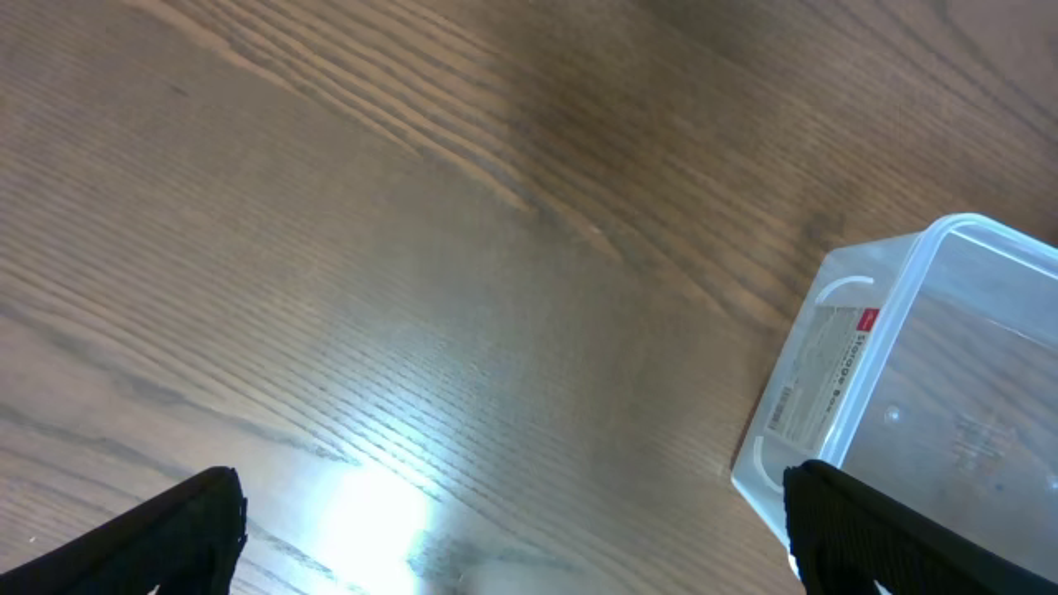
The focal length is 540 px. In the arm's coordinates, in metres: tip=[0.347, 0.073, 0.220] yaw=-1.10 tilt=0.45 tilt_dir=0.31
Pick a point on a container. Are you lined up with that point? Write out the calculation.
Container: at (910, 397)
Spot straight below the gripper: (500, 349)
Gap right in the image ≈ 0.263 m
Gap up in the image ≈ -0.031 m
Image right, in the arm's axes = (cos(yaw), sin(yaw)) = (cos(-1.10), sin(-1.10)) = (0.454, -0.891)
Image up, in the arm's axes = (-sin(yaw), cos(yaw)) = (0.891, 0.454)
Move = gap right × image right + gap up × image up = 0.263 × (0.454, -0.891) + (-0.031) × (0.891, 0.454) = (0.092, -0.248) m
Target = tip + move = (0.347, 0.073) + (0.092, -0.248) = (0.439, -0.175) m
Length of the move = √(0.092² + (-0.248)²) = 0.265 m
Lined up (within 0.02 m)? 0.265 ≥ 0.02, so no
